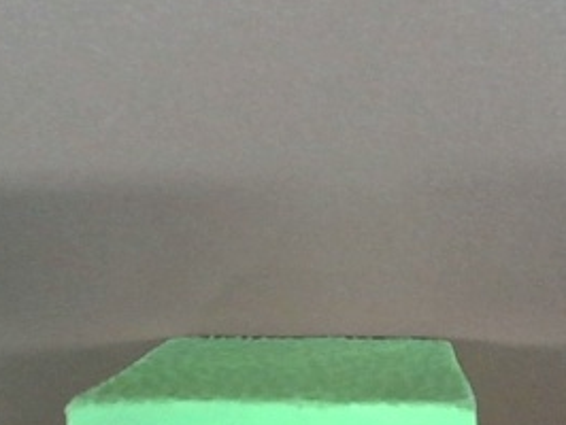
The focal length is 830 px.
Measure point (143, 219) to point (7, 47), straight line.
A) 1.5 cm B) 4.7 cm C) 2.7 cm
B
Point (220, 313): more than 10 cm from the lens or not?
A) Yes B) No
A
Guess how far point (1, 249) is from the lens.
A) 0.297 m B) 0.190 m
B
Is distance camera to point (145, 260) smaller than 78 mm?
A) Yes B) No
B
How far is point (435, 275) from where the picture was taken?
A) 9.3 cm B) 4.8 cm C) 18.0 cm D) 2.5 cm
C
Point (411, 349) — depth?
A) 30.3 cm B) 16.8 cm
B
